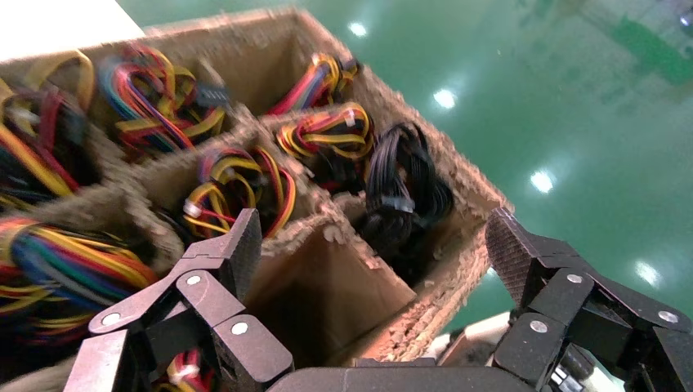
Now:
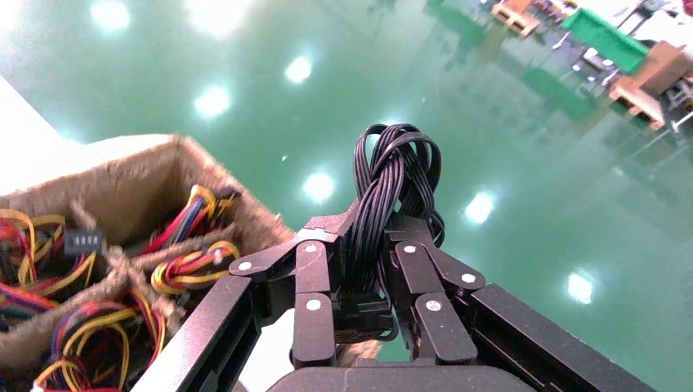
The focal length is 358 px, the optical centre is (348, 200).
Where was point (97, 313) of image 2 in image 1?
[236, 155]
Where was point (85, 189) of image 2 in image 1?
[213, 47]
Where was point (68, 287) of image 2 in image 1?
[201, 136]
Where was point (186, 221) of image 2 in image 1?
[311, 90]
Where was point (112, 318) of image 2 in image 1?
[249, 164]
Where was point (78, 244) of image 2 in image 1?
[209, 97]
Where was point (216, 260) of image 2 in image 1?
[349, 120]
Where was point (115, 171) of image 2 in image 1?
[240, 33]
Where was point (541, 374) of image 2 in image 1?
on the gripper
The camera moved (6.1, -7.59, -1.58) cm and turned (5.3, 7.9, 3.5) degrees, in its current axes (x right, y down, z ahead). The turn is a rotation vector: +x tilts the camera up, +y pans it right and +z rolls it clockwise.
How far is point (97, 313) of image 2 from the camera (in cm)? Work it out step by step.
Same point in image 1: (236, 155)
Lens distortion: small
Corrected for the turn = (236, 155) rotated by (-5.3, -7.9, -3.5) degrees = (178, 196)
Parallax in y = 196 − 313 = -117 px
Pixels from centre = 196 − 200 = -4 px
Depth = (focal length × move down − pixels from centre × move ahead) ÷ parallax = (358 × (-7.59) − (-4) × (-1.58)) ÷ (-117) = (-2717.22 − 6.32) ÷ (-117) = -2723.54 ÷ (-117) = 23.3 cm
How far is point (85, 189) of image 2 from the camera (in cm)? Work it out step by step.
Same point in image 1: (213, 47)
Lens distortion: small
Corrected for the turn = (213, 47) rotated by (-5.3, -7.9, -3.5) degrees = (150, 86)
Parallax in y = 86 − 189 = -103 px
Pixels from centre = 86 − 200 = -114 px
Depth = (focal length × move down − pixels from centre × move ahead) ÷ parallax = (358 × (-7.59) − (-114) × (-1.58)) ÷ (-103) = (-2717.22 − 180.12) ÷ (-103) = -2897.34 ÷ (-103) = 28.1 cm
